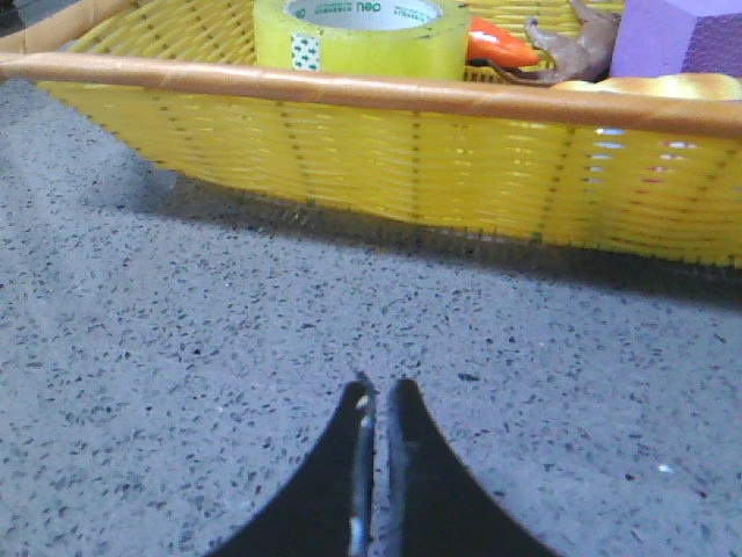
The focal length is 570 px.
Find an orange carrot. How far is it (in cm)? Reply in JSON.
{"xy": [490, 43], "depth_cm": 33.9}
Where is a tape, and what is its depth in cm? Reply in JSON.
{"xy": [362, 37], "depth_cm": 25.1}
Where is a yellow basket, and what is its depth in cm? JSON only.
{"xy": [617, 173], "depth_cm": 17.5}
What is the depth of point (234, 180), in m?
0.237
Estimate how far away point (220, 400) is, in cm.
16.8
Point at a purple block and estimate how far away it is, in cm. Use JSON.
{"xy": [668, 37], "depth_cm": 28.5}
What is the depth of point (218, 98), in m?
0.185
